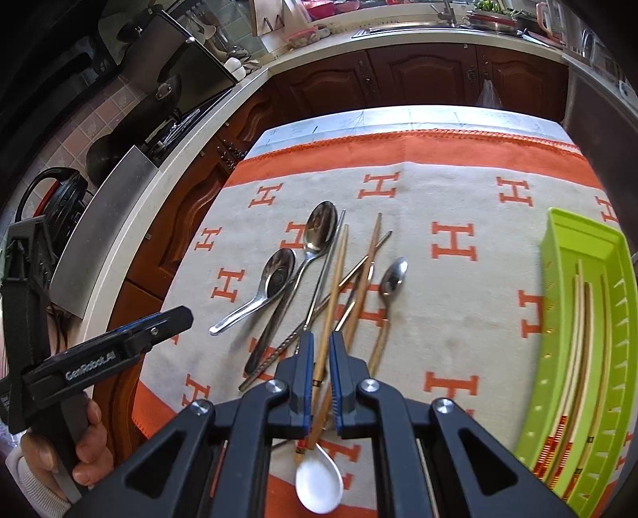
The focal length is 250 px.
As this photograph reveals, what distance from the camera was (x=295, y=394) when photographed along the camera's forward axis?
0.072m

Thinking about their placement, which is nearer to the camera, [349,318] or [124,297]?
[349,318]

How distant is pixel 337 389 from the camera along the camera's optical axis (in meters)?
0.074

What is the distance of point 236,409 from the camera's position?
0.214ft

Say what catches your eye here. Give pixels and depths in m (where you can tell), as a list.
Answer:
- white spoon (319, 488)
- long metal spoon (315, 239): 0.262 m
- green tray (558, 247)
- chopsticks (336, 277): 0.237 m
- small spoon (392, 279): 0.217 m

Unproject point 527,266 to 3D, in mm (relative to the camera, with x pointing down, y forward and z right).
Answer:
(-8, 172, 199)

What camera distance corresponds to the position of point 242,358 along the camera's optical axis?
9.45 inches

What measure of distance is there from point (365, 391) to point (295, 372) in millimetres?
28

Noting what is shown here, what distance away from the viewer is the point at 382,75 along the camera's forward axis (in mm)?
591

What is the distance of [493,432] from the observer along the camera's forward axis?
0.409 ft

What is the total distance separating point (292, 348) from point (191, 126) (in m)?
0.631

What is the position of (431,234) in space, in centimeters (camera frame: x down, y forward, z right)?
(-4.0, 22.7, 11.3)

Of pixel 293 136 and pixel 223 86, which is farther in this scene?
pixel 223 86

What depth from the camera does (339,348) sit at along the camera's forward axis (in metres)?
0.099

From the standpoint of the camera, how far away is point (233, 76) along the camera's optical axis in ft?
1.982

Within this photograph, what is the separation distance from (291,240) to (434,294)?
17.4 centimetres

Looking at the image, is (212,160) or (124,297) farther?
(212,160)

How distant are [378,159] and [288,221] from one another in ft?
0.501
